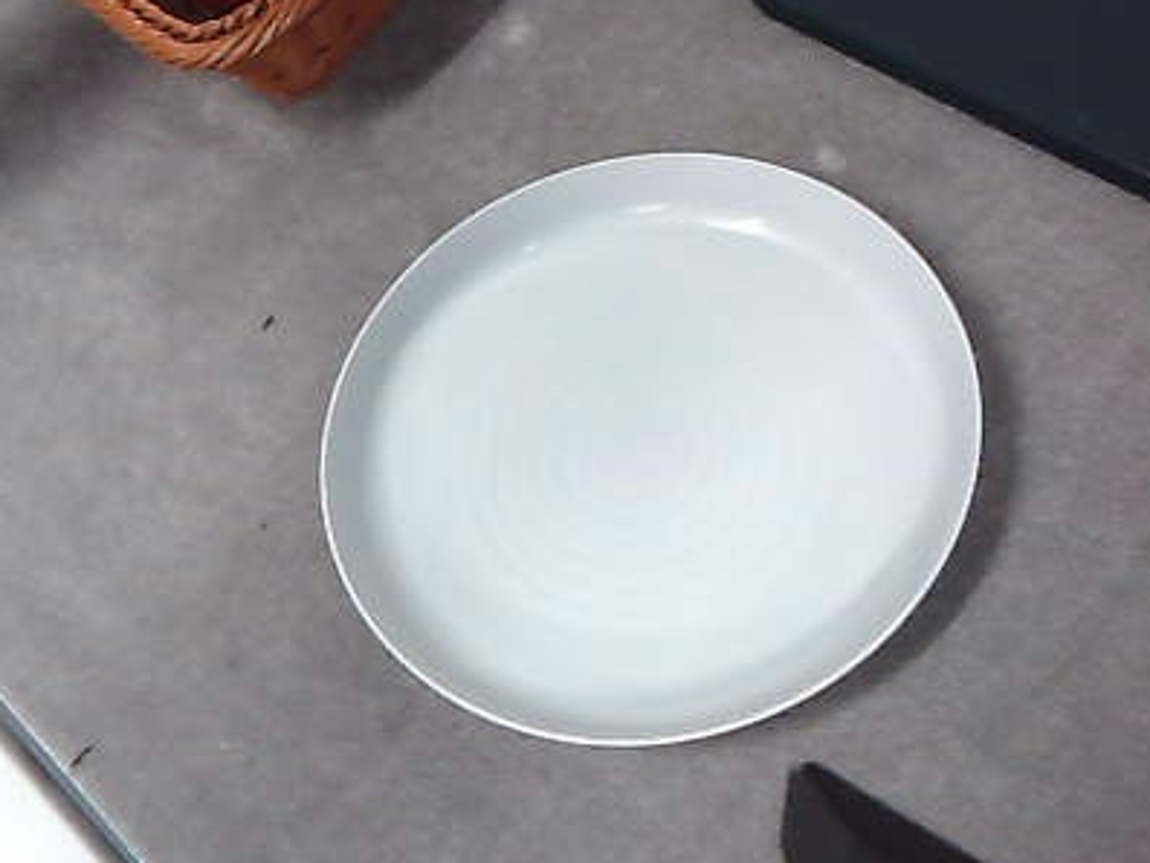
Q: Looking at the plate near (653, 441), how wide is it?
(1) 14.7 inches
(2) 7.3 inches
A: (2)
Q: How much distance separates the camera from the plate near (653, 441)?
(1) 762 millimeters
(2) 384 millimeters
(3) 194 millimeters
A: (2)
